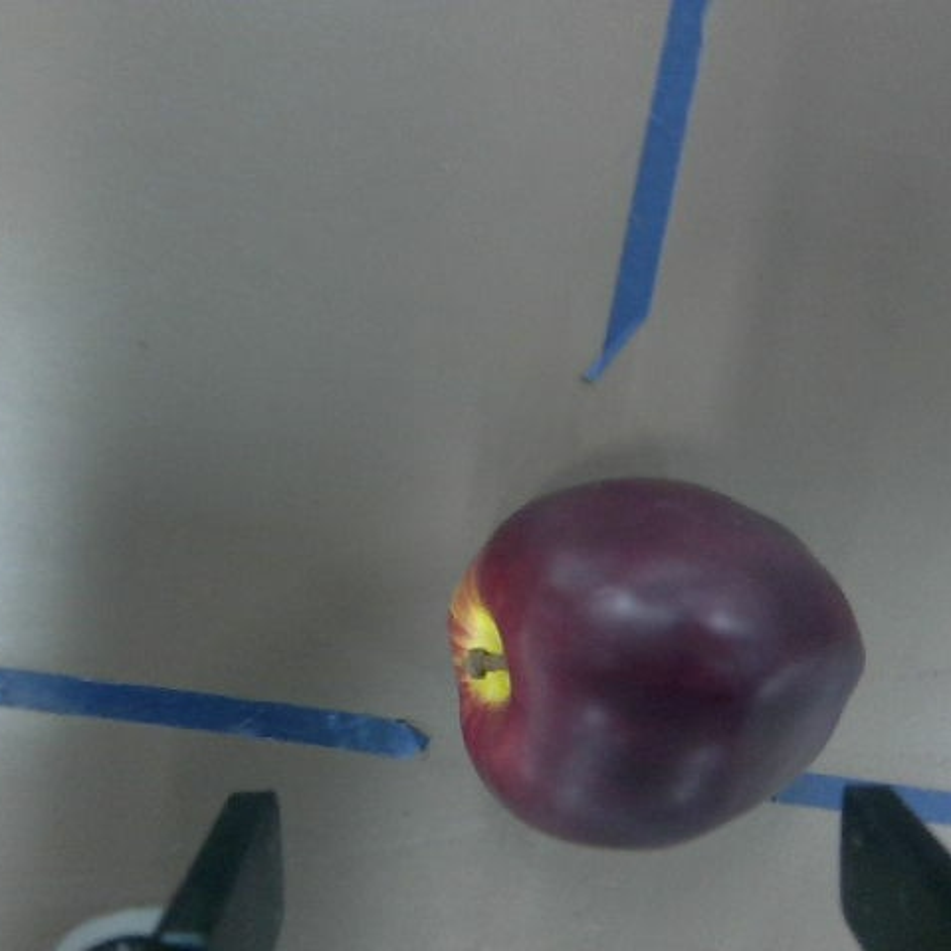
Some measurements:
Prompt: side-to-side offset of the red apple at (660, 654) from fingertips
Report lengths in mm. Digits only. Use signs: + is left.
Response: -24

Prompt: What's the approach-axis offset to the red apple at (660, 654) from the fingertips (mm)? Digits only.
Response: 31

